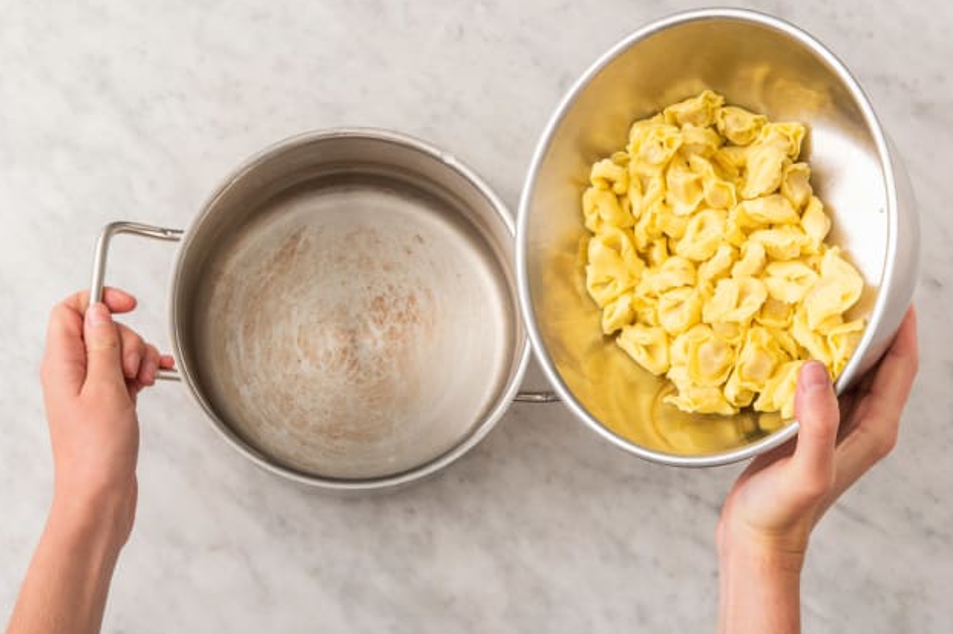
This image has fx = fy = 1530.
[request] What's the 3D distance the bowl rim @ (533, 178) to point (106, 65)?
[reply] Roughly 15.2 inches
[request] How far into the scene is point (520, 77), counting from the camera?
[reply] Roughly 44.9 inches
[request] In terms of distance to the camera, which is greater: point (624, 541) or the bowl rim @ (533, 178)?
[reply] Point (624, 541)
[request] am i right that point (696, 345) is further from camera than point (106, 65)
Write 1 for yes and 0 for no.
[reply] 0
[request] Not the pixel distance, the real one: how far is point (624, 541) from point (696, 345)?
[reply] Roughly 9.2 inches
